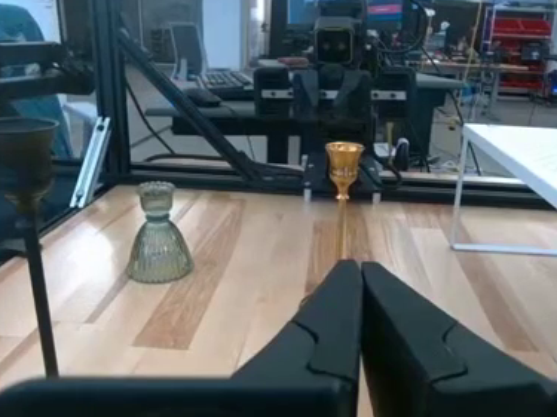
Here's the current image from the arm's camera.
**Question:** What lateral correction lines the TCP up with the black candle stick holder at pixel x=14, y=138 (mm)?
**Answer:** Should be 125 mm left.

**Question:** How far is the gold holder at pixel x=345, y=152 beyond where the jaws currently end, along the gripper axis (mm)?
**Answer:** Around 279 mm to go.

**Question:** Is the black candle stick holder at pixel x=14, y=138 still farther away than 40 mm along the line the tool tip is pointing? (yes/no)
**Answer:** yes

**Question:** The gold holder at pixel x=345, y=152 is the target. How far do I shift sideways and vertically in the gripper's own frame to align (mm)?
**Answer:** Move the gripper 13 mm right and 45 mm down.

